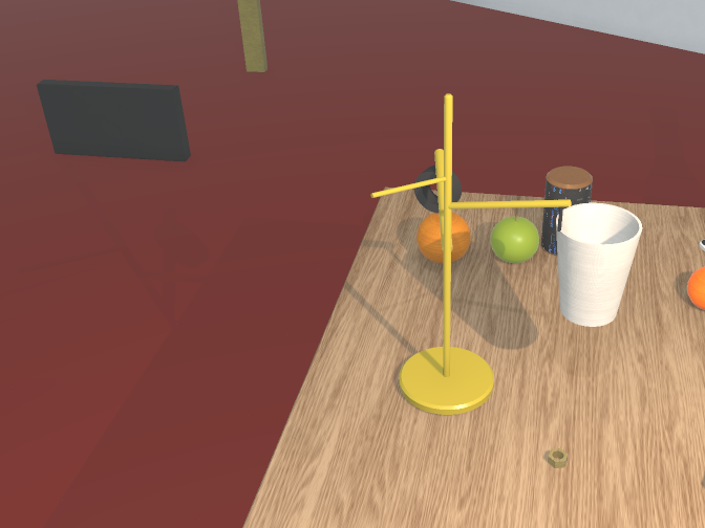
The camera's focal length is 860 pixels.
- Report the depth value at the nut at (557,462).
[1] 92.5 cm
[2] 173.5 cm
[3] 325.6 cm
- 1
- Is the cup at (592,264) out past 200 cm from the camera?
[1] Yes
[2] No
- 2
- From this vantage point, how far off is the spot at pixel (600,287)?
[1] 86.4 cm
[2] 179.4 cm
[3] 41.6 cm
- 1
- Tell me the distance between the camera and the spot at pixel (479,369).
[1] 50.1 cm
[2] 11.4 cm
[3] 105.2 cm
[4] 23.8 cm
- 3
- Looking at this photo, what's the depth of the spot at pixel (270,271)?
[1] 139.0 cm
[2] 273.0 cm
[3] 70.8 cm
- 2
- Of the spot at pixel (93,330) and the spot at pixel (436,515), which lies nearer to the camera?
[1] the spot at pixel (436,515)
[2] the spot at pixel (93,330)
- 1
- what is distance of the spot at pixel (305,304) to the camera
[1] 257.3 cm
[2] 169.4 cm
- 1
